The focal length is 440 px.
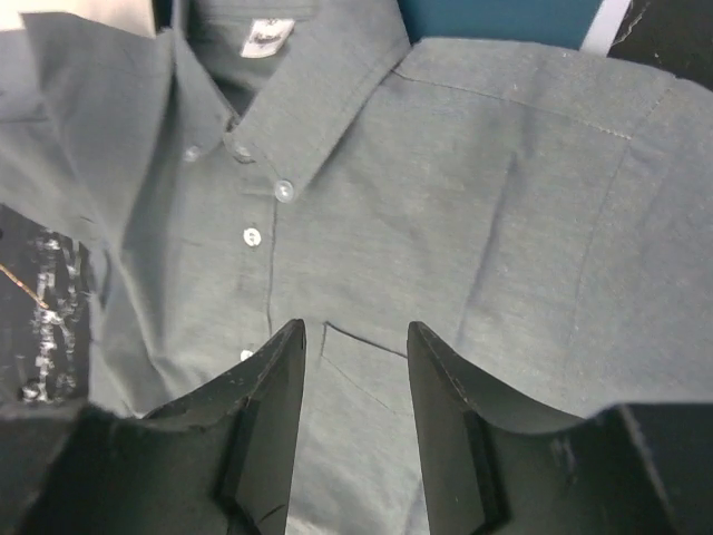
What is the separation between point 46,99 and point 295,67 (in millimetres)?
241

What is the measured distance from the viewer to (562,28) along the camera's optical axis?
0.605 ft

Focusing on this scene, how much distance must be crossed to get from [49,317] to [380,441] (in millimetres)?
381

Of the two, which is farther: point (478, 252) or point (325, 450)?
point (325, 450)

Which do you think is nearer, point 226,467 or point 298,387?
point 226,467

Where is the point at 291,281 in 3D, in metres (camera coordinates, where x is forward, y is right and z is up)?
(0.274, -0.044, -0.006)

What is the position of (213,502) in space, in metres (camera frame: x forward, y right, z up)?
(0.061, -0.021, -0.032)

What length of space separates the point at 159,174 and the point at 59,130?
0.323 ft

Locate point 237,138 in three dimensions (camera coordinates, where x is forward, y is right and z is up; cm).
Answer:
(24.6, -7.0, 7.5)

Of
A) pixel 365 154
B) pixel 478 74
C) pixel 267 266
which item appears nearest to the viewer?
pixel 478 74

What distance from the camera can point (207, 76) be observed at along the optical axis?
0.26m

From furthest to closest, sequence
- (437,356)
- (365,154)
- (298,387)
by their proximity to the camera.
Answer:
1. (365,154)
2. (298,387)
3. (437,356)

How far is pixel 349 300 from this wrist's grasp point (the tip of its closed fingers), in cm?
10.6

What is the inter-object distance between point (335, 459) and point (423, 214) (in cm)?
16.7

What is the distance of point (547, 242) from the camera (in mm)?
198

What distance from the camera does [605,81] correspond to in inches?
6.81

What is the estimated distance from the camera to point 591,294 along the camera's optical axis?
0.19 m

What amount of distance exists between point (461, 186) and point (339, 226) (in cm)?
7.4

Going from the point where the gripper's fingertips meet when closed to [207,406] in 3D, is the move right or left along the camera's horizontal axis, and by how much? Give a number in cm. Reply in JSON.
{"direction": "left", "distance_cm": 2.5}

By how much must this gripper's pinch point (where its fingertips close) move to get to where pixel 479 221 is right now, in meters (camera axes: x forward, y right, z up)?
(0.061, 0.059, 0.044)

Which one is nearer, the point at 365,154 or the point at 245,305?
the point at 365,154

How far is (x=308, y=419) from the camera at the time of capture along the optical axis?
0.28 meters

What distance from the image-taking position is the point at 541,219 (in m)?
0.20

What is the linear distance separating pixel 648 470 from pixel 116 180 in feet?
1.21

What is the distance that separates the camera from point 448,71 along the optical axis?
198mm

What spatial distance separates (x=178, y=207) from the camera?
31.2cm

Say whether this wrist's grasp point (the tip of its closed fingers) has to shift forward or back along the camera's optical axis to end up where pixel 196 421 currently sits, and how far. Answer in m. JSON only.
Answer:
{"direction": "back", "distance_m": 0.083}
